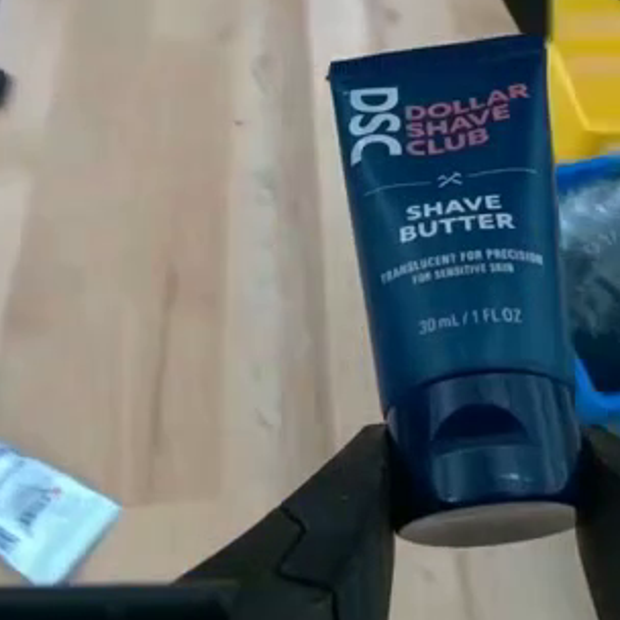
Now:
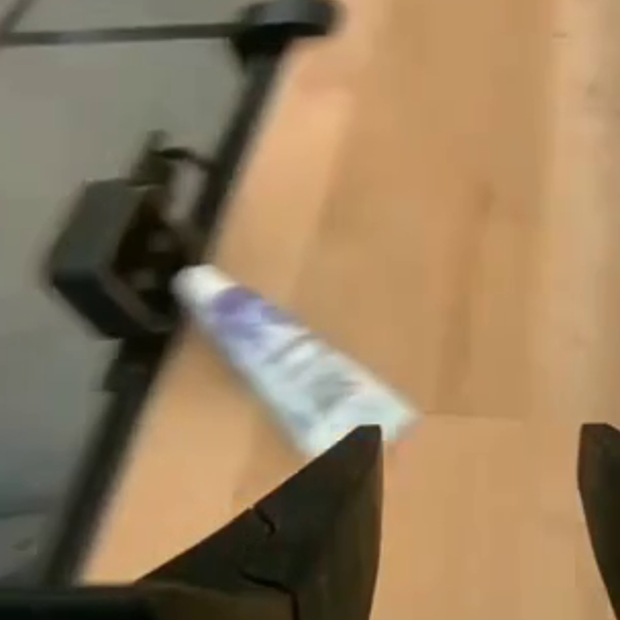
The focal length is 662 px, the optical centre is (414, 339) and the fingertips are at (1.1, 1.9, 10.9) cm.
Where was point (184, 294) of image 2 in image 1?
out of view
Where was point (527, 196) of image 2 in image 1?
[211, 287]
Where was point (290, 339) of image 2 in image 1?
out of view
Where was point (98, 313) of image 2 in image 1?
out of view
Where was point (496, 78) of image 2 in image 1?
[177, 164]
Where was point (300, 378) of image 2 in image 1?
out of view
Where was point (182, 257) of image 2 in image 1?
out of view
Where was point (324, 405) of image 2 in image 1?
[25, 517]
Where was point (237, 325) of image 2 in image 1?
out of view
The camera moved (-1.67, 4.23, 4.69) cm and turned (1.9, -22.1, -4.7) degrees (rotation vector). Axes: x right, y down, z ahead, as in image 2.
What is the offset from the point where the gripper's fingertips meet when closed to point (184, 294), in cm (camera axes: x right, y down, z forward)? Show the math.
In image 1: out of view, so can't triangulate
Depth by eye ≈ 25.0 cm
Right of the camera = (x - centre x) × depth / focal length = (184 - 414) × 25.0 / 662 = -8.7 cm
Down from the camera = (y - centre y) × depth / focal length = (294 - 339) × 25.0 / 662 = -1.7 cm
From the fingertips = (right, down, depth) - fingertips = (-8.7, -1.7, 25.0) - (1.1, 1.9, 10.9) = (-9.8, -3.6, 14.1) cm
Between the fingers? no
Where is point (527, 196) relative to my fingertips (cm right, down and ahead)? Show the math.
In image 1: (211, 287)
Lens distortion: small
Corrected for the turn = (211, 287) rotated by (-1.9, 22.1, 4.7) degrees = (476, 305)
Parallax in y = 305 - 196 = 109 px
Pixels from centre = 305 - 339 = -34 px
Depth = (focal length × move down - pixels from centre × move ahead) / parallax = (662 × 4.23 - (-34) × 4.69) / 109 = (2800.26 - (-159.46)) / 109 = 2959.72 / 109 = 27.2 cm
Right of the camera = (x - centre x) × depth / focal length = (527 - 414) × 27.2 / 662 = 4.6 cm
Down from the camera = (y - centre y) × depth / focal length = (196 - 339) × 27.2 / 662 = -5.9 cm
From the fingertips = (right, down, depth) - fingertips = (4.6, -5.9, 27.2) - (1.1, 1.9, 10.9) = (3.5, -7.8, 16.3) cm
Between the fingers? no
